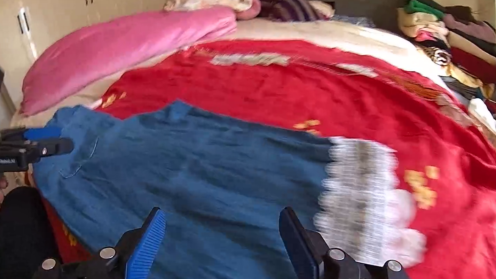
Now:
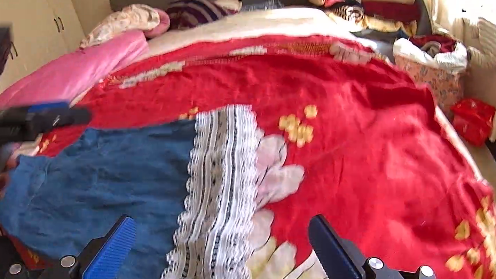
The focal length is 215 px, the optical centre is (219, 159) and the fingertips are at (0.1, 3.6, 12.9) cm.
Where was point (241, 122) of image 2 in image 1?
[385, 168]
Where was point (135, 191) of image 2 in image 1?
[244, 208]
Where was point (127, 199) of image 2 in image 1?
[230, 214]
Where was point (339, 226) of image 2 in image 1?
out of view
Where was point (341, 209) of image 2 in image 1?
out of view
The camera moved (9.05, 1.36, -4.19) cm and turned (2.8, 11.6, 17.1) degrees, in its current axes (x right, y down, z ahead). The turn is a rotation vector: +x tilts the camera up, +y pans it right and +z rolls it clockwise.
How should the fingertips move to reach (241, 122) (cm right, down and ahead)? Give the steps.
Same point in image 1: (385, 168)
Lens distortion: too large to triangulate
Depth by eye ~ 24.5 cm
Right of the camera = (x - centre x) * depth / focal length = (241 - 219) * 24.5 / 215 = 2.5 cm
Down from the camera = (y - centre y) * depth / focal length = (122 - 159) * 24.5 / 215 = -4.2 cm
From the fingertips = (right, down, depth) - fingertips = (2.5, -4.2, 24.5) - (0.1, 3.6, 12.9) = (2.4, -7.8, 11.6) cm
Between the fingers? no
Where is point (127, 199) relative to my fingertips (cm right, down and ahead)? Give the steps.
Same point in image 1: (230, 214)
Lens distortion: too large to triangulate
Depth by eye ~ 21.6 cm
Right of the camera ~ -10.1 cm
Down from the camera ~ 4.3 cm
From the fingertips = (right, down, depth) - fingertips = (-10.1, 4.3, 21.6) - (0.1, 3.6, 12.9) = (-10.2, 0.7, 8.7) cm
Between the fingers? no
